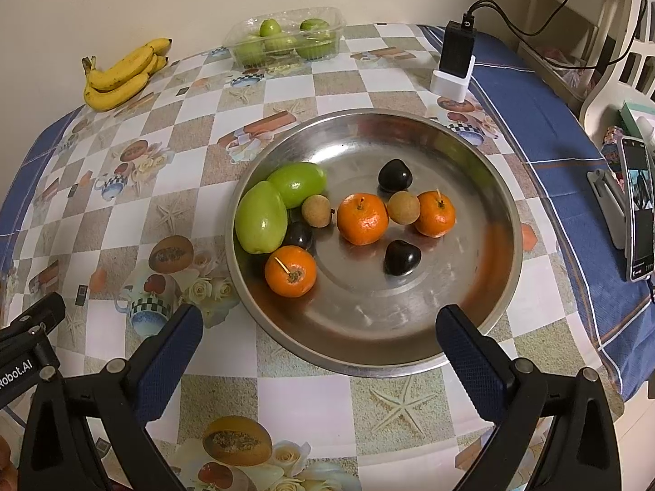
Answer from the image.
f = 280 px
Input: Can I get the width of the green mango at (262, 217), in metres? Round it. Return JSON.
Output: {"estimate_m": 0.04}
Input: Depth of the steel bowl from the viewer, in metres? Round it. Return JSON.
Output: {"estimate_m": 0.19}
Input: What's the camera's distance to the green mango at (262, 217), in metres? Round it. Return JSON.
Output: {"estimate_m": 0.19}
